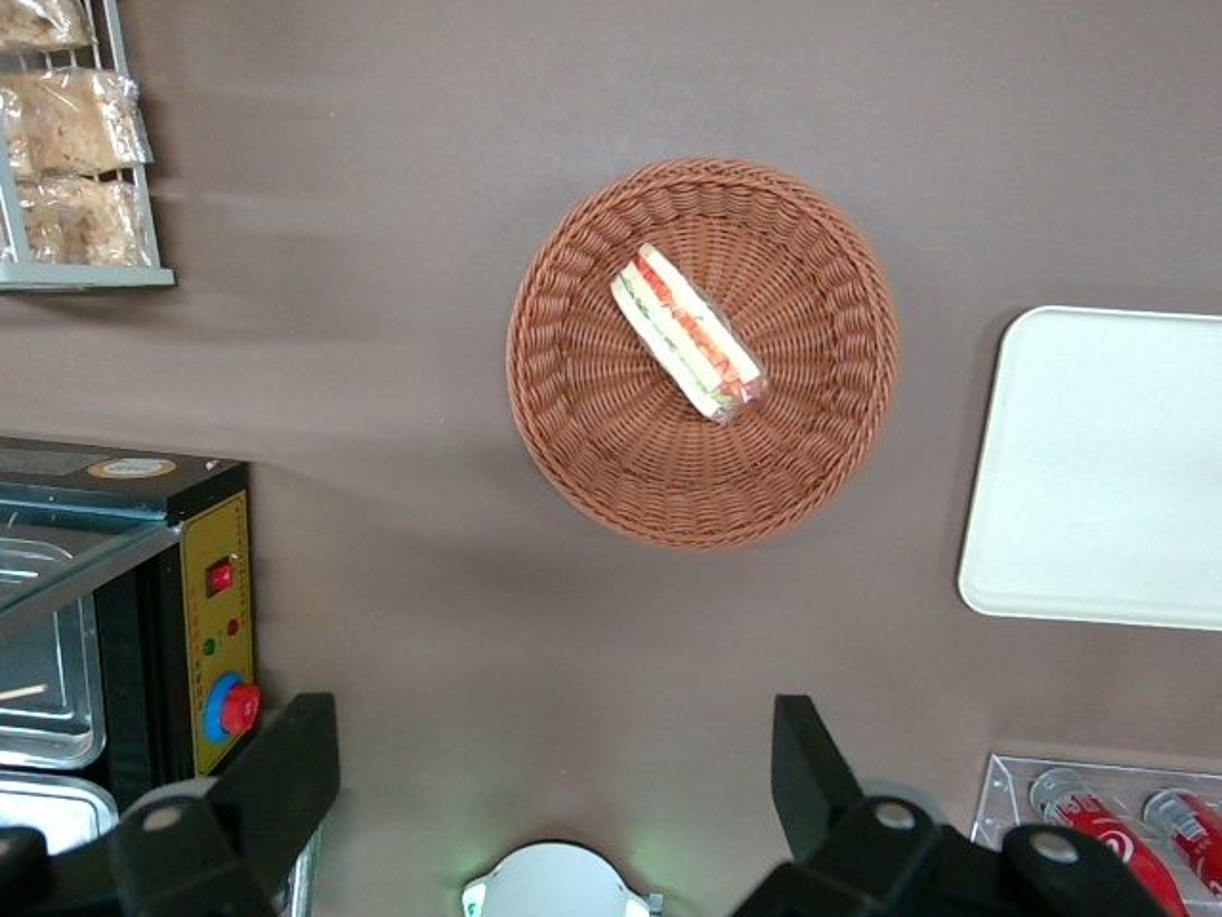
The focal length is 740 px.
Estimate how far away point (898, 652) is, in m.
0.668
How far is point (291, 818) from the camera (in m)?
0.126
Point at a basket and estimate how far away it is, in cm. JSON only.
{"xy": [575, 423], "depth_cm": 61.0}
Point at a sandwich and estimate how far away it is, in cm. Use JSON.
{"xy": [688, 335], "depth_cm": 50.9}
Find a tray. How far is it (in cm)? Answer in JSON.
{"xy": [1108, 469], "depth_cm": 61.5}
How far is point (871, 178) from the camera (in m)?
0.569
